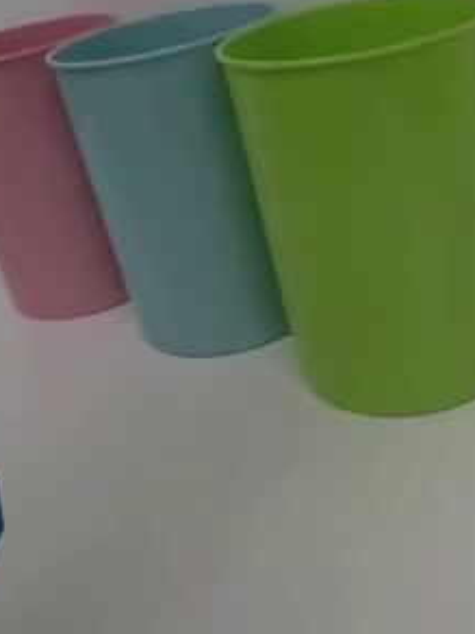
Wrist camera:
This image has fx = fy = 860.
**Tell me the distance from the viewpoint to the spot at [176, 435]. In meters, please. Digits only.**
0.556

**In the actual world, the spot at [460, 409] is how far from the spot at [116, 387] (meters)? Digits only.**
0.247

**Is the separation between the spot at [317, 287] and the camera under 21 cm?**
No.

